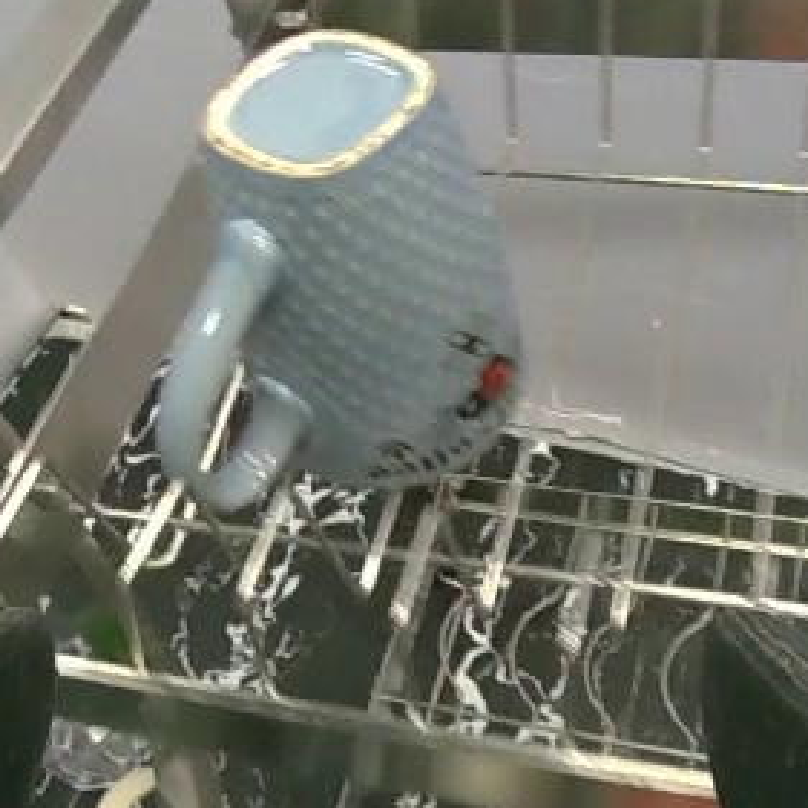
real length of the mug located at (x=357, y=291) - 99 millimetres.
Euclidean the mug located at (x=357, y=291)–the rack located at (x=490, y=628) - 421 millimetres.
